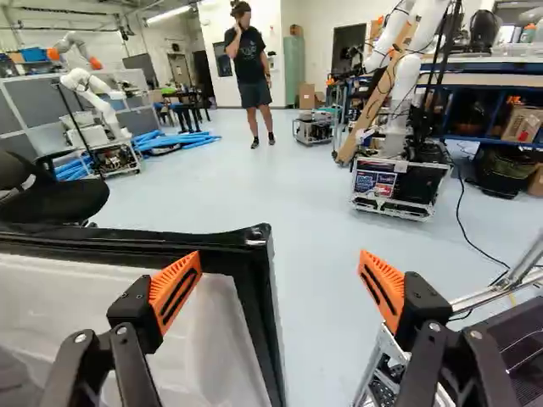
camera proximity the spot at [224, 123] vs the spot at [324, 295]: the spot at [324, 295]
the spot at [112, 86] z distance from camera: 2.74 m
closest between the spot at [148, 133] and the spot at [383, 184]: the spot at [383, 184]
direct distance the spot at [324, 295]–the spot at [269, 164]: 1.96 m
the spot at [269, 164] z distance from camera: 2.65 m
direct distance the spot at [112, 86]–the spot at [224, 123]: 2.85 m
